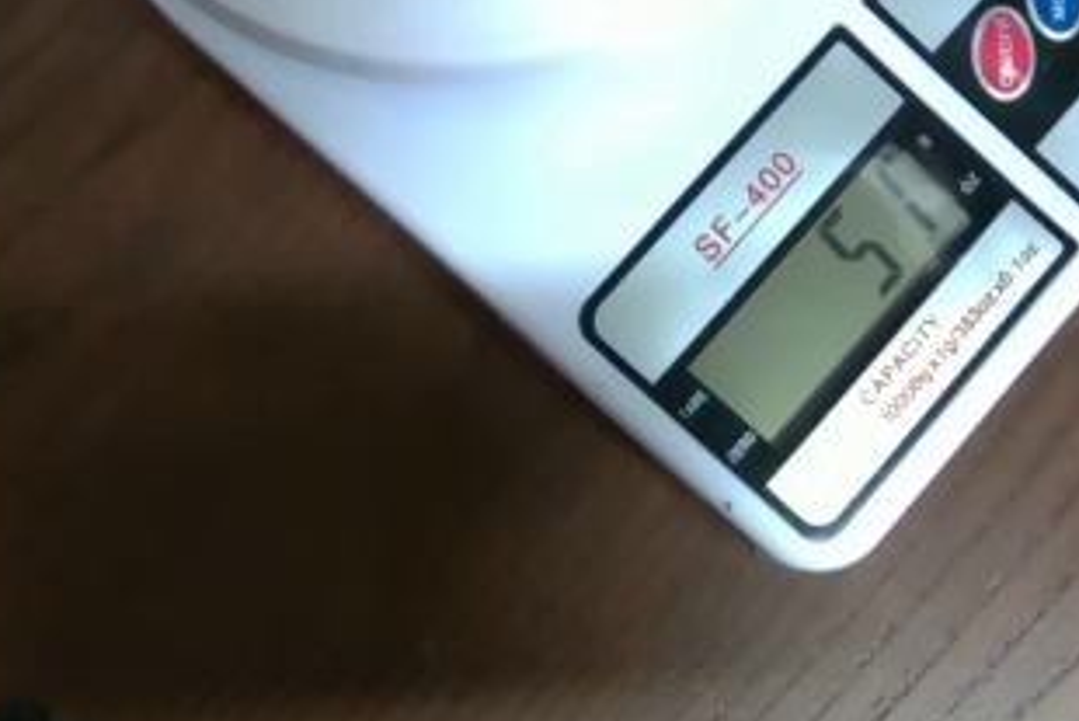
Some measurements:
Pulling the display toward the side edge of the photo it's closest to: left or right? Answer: right
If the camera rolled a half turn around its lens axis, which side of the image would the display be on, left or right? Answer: left
